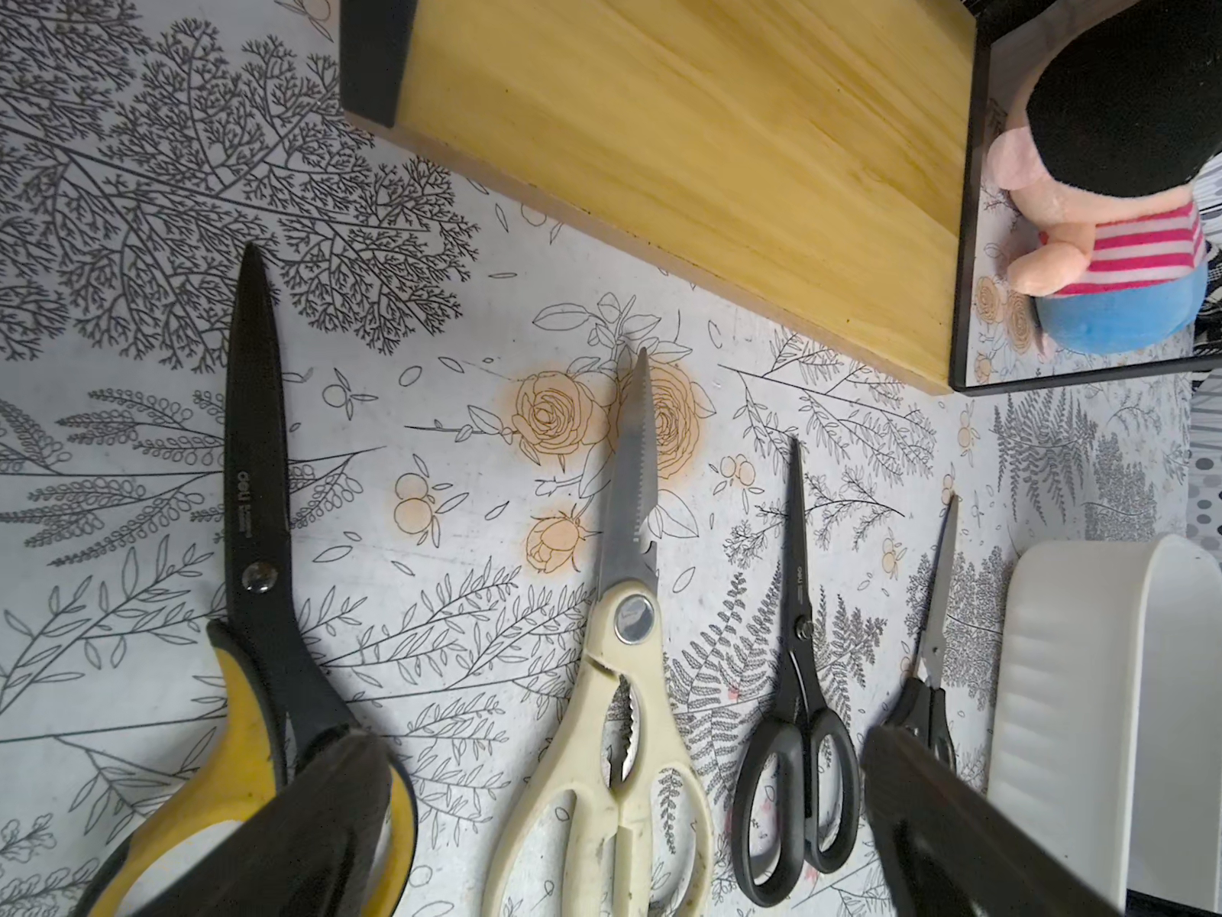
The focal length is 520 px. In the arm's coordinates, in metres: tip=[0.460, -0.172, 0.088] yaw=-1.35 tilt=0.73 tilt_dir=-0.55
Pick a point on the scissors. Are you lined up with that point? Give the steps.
Scissors: at (277, 685)
Where the gripper would land if lowered vertically: (487, 645)
Error right in the picture ≈ -0.054 m
Error up in the picture ≈ 0.002 m
Picture right, in the arm's axes = (cos(yaw), sin(yaw)) = (cos(-1.35), sin(-1.35)) = (0.219, -0.976)
Picture up, in the arm's axes = (-sin(yaw), cos(yaw)) = (0.976, 0.219)
Move = error right × picture right + error up × picture up = -0.054 × (0.219, -0.976) + 0.002 × (0.976, 0.219) = (-0.010, 0.053) m
Target = tip + move = (0.460, -0.172) + (-0.010, 0.053) = (0.450, -0.119) m
Length of the move = √((-0.010)² + 0.053²) = 0.054 m
Lined up (within 0.02 m)? 0.054 ≥ 0.02, so no
